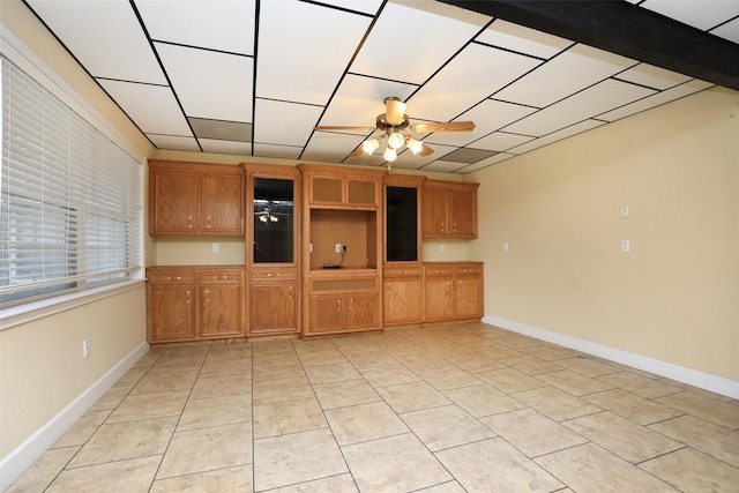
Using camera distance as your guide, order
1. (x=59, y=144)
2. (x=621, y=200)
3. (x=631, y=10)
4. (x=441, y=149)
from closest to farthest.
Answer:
1. (x=631, y=10)
2. (x=59, y=144)
3. (x=621, y=200)
4. (x=441, y=149)

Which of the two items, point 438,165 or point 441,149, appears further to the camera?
point 438,165

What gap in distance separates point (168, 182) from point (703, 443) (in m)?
5.42

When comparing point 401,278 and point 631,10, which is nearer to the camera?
point 631,10

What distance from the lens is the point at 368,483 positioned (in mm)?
1720

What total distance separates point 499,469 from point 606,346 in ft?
8.58

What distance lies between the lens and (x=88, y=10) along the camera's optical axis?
1.84 m

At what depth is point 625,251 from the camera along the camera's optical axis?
348 centimetres

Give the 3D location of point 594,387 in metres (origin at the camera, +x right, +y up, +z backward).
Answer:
(1.93, -1.21, -2.90)

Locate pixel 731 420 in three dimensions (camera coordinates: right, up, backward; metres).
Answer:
(2.50, -1.21, -2.33)

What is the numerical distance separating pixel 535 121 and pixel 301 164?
2.78m

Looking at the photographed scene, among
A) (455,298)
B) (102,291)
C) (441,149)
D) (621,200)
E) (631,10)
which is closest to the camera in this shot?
(631,10)

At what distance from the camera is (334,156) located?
481 centimetres

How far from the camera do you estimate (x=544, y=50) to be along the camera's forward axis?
2242 mm

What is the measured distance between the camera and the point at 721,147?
2775mm

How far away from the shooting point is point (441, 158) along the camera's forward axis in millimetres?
4918

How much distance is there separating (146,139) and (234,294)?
213cm

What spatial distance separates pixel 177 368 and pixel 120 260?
4.09 feet

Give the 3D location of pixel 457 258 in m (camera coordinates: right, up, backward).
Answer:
(1.56, -0.20, -5.95)

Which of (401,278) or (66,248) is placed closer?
(66,248)

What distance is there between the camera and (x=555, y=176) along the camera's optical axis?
425cm

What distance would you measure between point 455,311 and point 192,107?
4376mm

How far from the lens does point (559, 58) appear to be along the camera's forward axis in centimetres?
234
